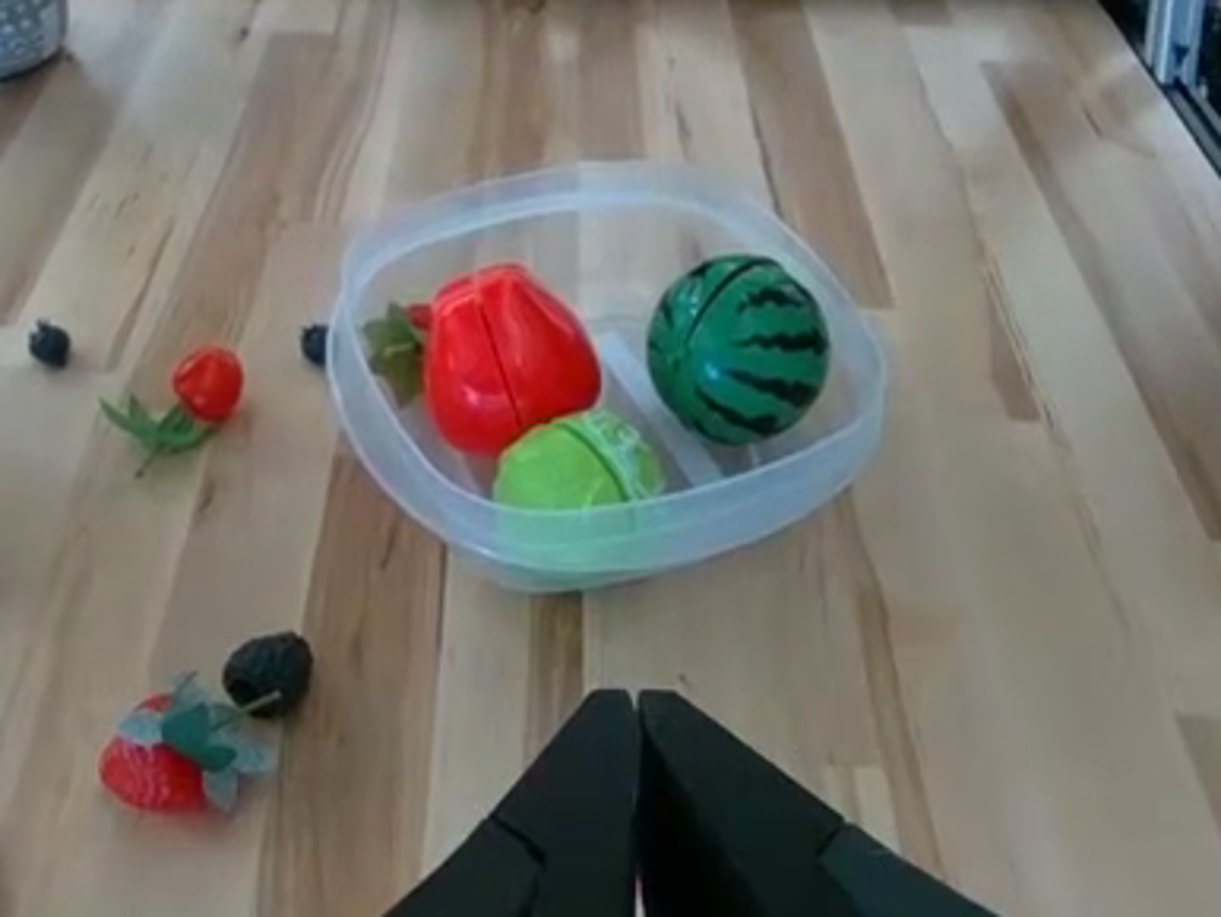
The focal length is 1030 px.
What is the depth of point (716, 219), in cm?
44.6
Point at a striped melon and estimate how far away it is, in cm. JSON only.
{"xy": [735, 330], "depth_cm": 31.9}
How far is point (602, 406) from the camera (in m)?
0.374
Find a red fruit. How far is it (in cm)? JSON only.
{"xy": [210, 371], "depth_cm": 36.4}
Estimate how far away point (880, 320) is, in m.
0.425
